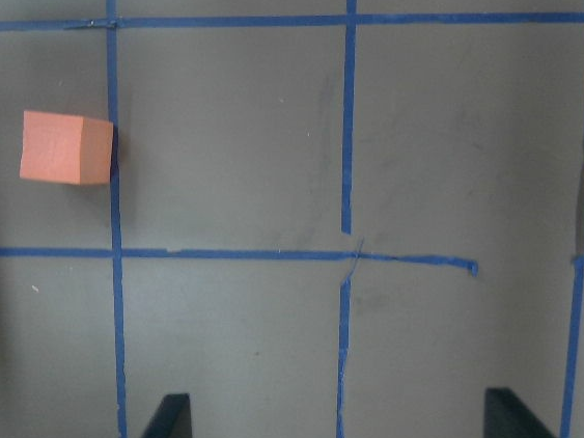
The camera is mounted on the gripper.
What's the distance to the point at x=235, y=426 from the camera position, in cm? A rough figure will do. 53 centimeters.
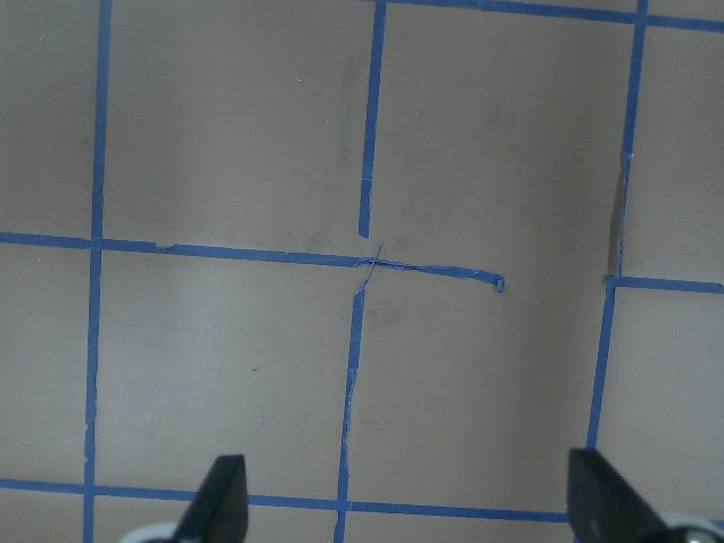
What's the distance to the point at x=214, y=432 from the camera position, in cm? A rough figure will do. 51 centimeters.
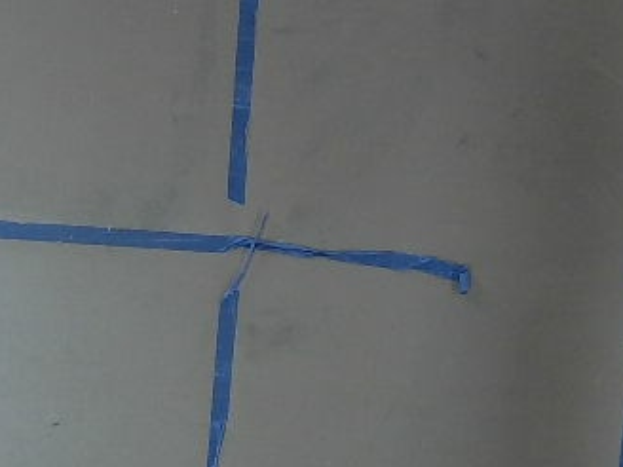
What's the distance to the point at x=75, y=223 from the camera position, in cm? A rough figure will do. 48 centimeters.
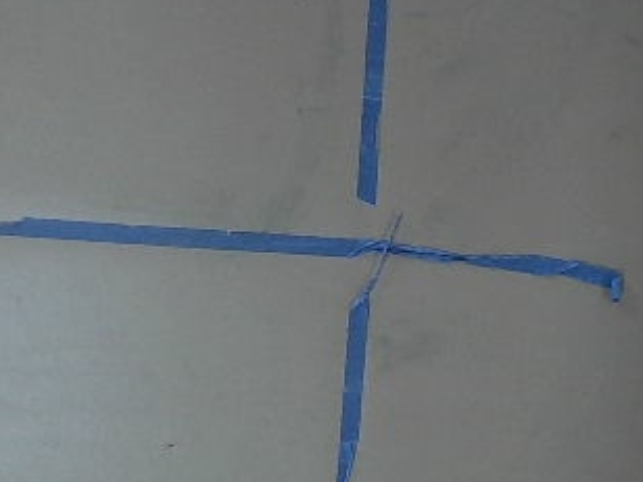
What's the distance to the point at x=287, y=478 from the camera position, in cm? A rough figure will do. 51 centimeters.
